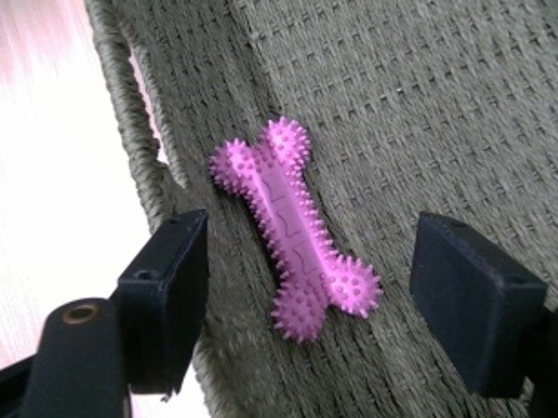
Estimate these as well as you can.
Prompt: At what distance from the camera does point <308, 82> appear? Report lengths in cm. A rough figure will do. Tell me briefly.
Response: The range from the camera to point <308, 82> is 25 centimeters.

Prompt: Range to point <95, 179>? Report lengths in cm. A rough figure will do. Answer in a sentence.
Response: From where the picture was taken, point <95, 179> is about 26 centimeters away.

Prompt: Farther one, the pink spiked dog-bone toy located at <295, 228> or point <400, 60>? Answer in a sentence.
Response: Depth comparison of the pink spiked dog-bone toy located at <295, 228> and point <400, 60>: the farther is point <400, 60>.

Prompt: Point <322, 124> is how far from the camera? Report lengths in cm. A rough figure will do. Tell me briefly.
Response: Point <322, 124> is at a depth of 24 centimeters.

Prompt: Where along the depth axis is point <466, 9>, counting from the camera? Report lengths in cm. A rough figure will do. Tell me briefly.
Response: Point <466, 9> appears at a camera distance of 25 centimeters.

Prompt: Depth to point <240, 168>, please. Report lengths in cm. A rough figure will do. Answer in a sentence.
Response: From the viewpoint of this photo, point <240, 168> is 21 centimeters away.

Prompt: Give an estimate of the distance between the pink spiked dog-bone toy located at <295, 228> and point <308, 82>. Report lengths in cm. A rough figure will do. Answer in a sentence.
Response: Point <308, 82> lies at a distance from the pink spiked dog-bone toy located at <295, 228> of about 10 centimeters.

Prompt: Point <446, 104> is how far from the camera? Report lengths in cm. A rough figure will do. Tell me briefly.
Response: The camera sees point <446, 104> at a depth of 24 centimeters.

